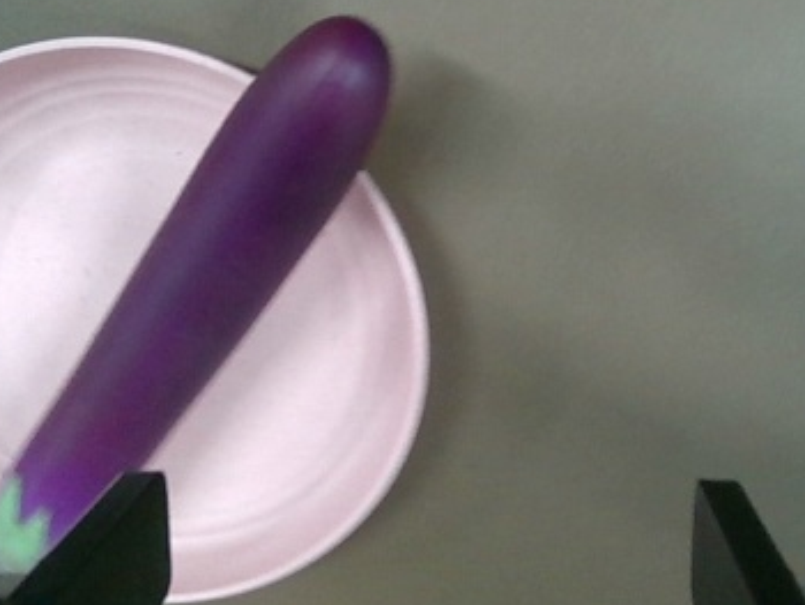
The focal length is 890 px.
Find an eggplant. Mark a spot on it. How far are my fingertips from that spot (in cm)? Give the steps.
Where the fingertips would meet: at (432, 531), depth: about 16.4 cm
Eggplant: at (215, 277), depth: about 25.4 cm
Ahead = object depth - fingertip depth = 25.4 - 16.4 = 9.0 cm
Right of the fingertips: about -6.7 cm
Down from the fingertips: about -3.9 cm
Straight-line distance = sqrt(ahead^2 + right^2 + down^2) = sqrt(9.0^2 + (-6.7)^2 + (-3.9)^2) = 11.9 cm
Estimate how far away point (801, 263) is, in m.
0.310
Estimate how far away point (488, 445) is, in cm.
32.8
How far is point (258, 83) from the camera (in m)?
0.241
